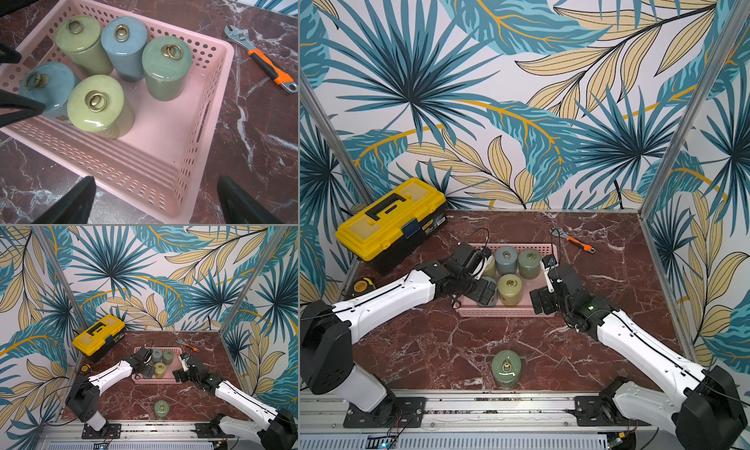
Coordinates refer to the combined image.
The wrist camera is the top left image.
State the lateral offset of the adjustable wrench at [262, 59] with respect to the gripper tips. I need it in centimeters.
23.4 centimetres to the right
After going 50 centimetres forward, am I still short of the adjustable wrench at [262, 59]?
no
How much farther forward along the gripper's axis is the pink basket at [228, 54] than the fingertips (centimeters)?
about 16.0 centimetres
